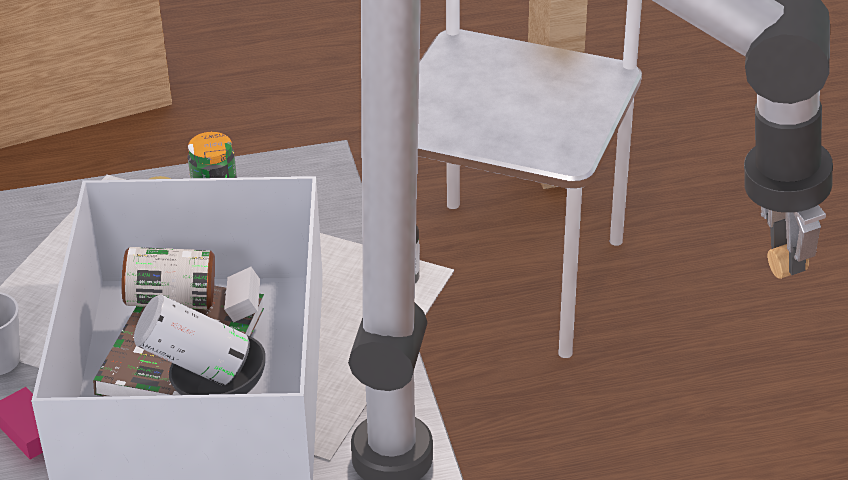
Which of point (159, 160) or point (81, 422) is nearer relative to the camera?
point (81, 422)

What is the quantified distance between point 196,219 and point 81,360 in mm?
239

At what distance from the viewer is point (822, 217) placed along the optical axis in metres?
1.62

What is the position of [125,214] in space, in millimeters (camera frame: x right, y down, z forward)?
(-389, -33, 2210)

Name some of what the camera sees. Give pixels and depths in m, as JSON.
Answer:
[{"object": "can", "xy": [191, 340], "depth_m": 1.957}]

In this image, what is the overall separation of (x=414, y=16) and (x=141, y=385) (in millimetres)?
649

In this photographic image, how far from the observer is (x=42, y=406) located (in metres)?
1.88

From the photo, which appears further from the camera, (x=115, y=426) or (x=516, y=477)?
(x=516, y=477)

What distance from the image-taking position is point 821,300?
3.56m

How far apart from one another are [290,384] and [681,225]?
1.81m

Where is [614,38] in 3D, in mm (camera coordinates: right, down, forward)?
(489, -517, 4350)

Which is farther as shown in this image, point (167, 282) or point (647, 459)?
point (647, 459)

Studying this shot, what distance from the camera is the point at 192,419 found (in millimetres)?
1892

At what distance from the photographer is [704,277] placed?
11.882 ft

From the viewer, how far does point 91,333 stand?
219.6 centimetres

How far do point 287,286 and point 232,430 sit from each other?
0.40 meters

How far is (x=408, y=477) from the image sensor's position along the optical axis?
198.6cm

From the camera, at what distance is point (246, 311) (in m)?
2.12
